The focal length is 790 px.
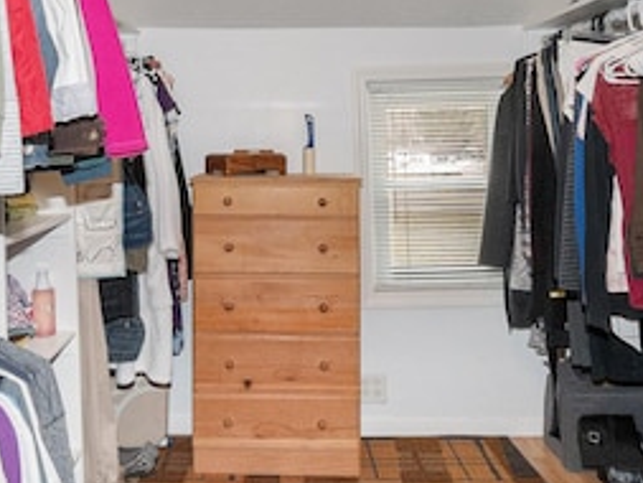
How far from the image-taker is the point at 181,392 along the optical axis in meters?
3.43

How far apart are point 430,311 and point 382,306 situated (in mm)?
212

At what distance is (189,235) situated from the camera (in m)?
3.11

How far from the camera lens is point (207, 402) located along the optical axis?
3006 millimetres

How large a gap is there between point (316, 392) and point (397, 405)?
60 centimetres

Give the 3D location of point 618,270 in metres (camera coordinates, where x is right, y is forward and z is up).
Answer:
(0.80, 2.20, -0.07)

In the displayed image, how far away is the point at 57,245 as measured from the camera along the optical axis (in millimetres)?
1914

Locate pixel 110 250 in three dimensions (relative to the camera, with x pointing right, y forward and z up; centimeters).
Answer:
(-63, 233, -2)

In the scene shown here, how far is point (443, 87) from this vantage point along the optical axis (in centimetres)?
336

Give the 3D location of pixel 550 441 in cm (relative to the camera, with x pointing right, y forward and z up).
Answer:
(91, 335, -78)

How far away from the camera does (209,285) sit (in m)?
2.95

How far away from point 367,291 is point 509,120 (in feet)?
3.12

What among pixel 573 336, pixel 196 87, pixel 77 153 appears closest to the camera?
pixel 77 153

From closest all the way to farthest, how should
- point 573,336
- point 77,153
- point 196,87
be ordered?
point 77,153
point 573,336
point 196,87

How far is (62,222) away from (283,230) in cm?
116

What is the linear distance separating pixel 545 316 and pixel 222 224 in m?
1.20

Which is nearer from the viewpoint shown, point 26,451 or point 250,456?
point 26,451

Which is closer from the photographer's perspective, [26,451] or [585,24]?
[26,451]

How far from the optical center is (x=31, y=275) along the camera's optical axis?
193 centimetres

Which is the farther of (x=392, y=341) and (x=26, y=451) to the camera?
(x=392, y=341)

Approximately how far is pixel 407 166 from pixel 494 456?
1.21 m

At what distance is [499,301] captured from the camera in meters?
3.46

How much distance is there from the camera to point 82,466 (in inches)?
82.4
